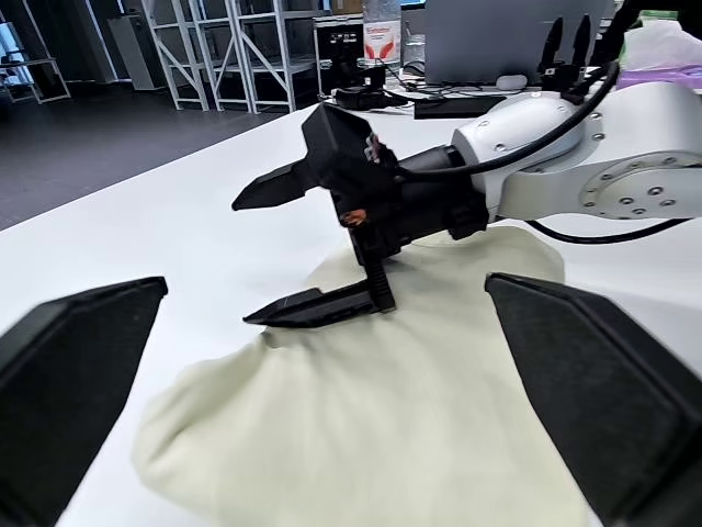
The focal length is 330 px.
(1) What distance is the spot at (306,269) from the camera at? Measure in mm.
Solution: 289 millimeters
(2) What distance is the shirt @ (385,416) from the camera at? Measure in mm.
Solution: 177 millimeters
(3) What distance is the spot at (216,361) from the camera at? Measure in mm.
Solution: 209 millimeters
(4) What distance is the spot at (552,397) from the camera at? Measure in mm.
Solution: 70 millimeters
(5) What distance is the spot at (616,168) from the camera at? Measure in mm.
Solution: 176 millimeters
